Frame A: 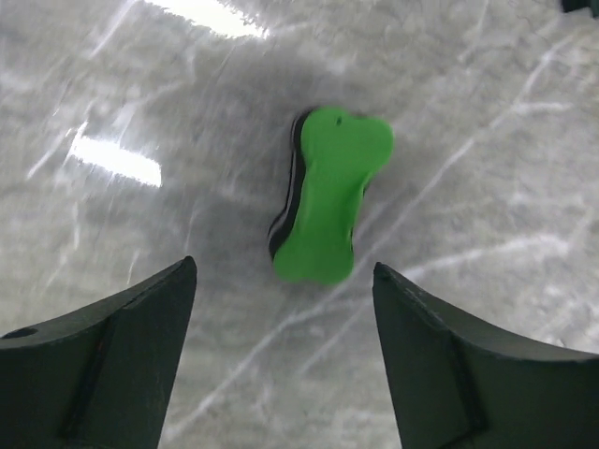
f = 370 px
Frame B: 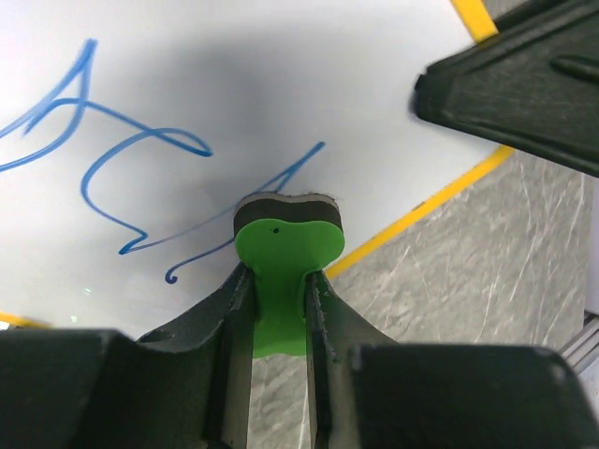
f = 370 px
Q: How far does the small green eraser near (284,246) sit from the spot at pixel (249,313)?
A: It comes to 1.0 inches.
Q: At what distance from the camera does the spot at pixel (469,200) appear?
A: Depth: 13.8 inches.
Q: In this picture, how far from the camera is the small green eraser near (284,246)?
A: It's 5.1 inches away.
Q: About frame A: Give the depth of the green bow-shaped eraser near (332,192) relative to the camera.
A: Looks like 5.7 inches.
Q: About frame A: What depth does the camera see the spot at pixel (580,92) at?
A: The depth is 6.5 inches.
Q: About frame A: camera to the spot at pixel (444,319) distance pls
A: 3.5 inches, roughly.
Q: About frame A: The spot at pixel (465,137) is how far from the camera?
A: Approximately 6.5 inches.
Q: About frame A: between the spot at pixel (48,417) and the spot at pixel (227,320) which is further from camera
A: The spot at pixel (227,320), by depth.
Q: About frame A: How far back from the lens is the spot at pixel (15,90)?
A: 5.3 inches from the camera.
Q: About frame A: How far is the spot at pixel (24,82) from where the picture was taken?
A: Maybe 5.3 inches.
